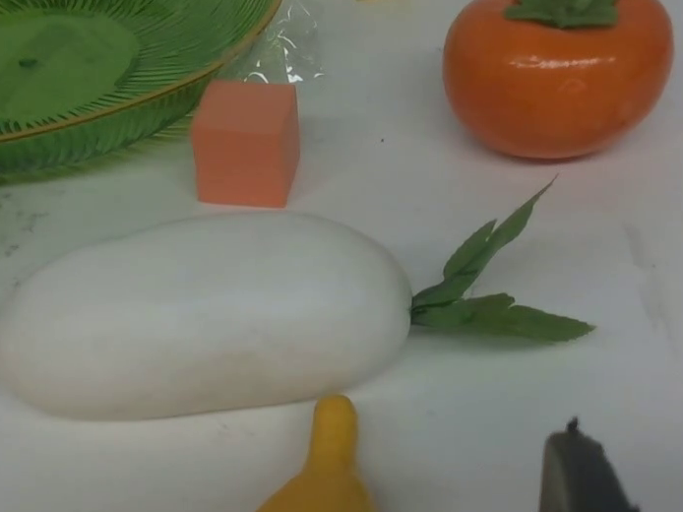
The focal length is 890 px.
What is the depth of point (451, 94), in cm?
35.8
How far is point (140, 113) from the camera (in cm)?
35.2
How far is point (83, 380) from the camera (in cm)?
26.2
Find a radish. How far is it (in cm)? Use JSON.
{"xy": [244, 308], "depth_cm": 25.9}
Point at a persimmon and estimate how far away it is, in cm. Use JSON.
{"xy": [559, 50], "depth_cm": 32.6}
